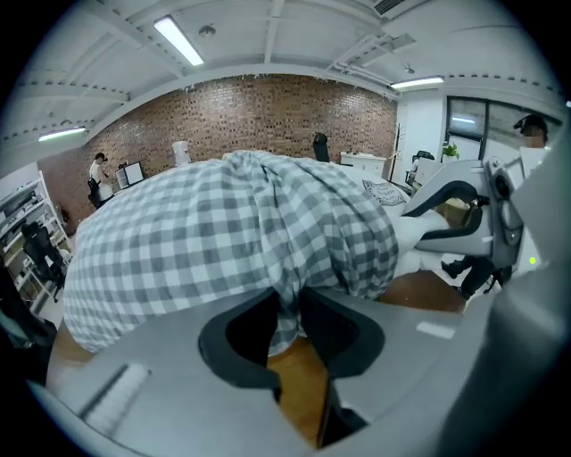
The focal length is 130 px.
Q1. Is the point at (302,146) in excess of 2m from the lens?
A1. Yes.

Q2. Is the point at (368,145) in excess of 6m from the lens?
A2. No.

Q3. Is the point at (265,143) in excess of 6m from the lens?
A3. No.

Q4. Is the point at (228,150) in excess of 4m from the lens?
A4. No.

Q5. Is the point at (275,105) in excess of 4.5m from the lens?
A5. No.

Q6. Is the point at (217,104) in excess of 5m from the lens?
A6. No.

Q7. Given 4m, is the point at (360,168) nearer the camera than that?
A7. Yes.

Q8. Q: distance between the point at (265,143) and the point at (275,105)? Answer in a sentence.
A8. It's about 0.8m.

